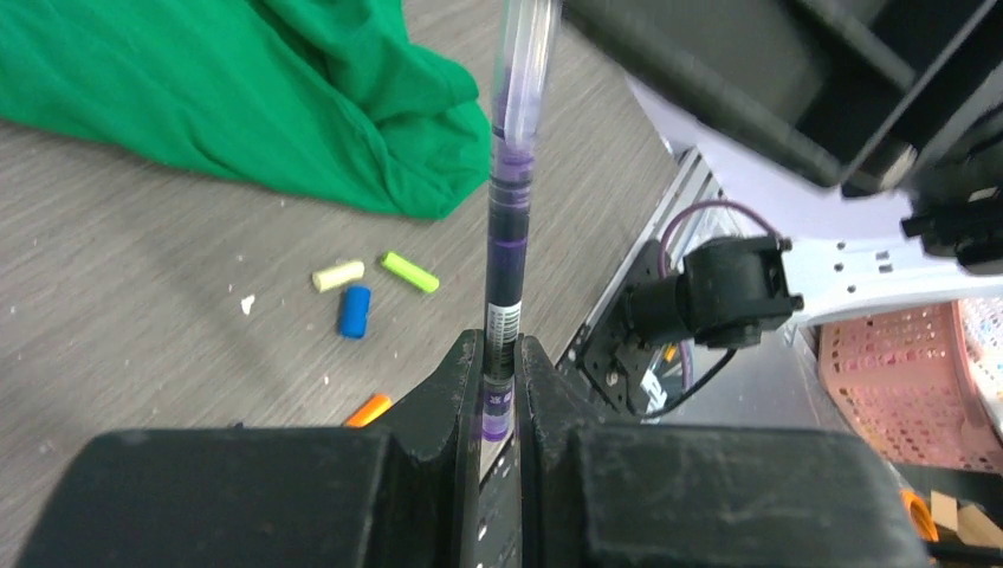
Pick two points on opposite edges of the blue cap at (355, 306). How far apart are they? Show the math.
Actual size ≈ 3.3 cm
Edge pixels: (350, 338), (359, 285)
Apparent size = sqrt((359 - 350)^2 + (338 - 285)^2) = 54 px
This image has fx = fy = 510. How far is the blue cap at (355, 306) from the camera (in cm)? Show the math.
Depth = focal length * actual size / apparent size = 510 * 3.3 / 54 = 31.2 cm
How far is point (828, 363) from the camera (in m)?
0.76
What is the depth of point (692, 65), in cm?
9.4
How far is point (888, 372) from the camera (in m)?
0.68
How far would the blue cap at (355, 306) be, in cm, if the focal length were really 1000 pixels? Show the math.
Depth = focal length * actual size / apparent size = 1000 * 3.3 / 54 = 61.1 cm
